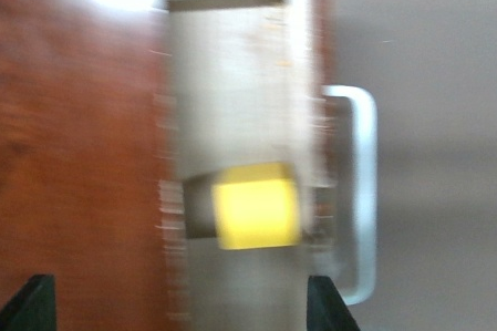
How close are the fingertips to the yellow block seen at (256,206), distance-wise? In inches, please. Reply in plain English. Something like 5.3 in.
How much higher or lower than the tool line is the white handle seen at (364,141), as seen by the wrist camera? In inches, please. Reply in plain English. Jog 0.8 in up.
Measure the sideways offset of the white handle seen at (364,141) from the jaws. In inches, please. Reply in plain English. Should be 6.7 in to the right.
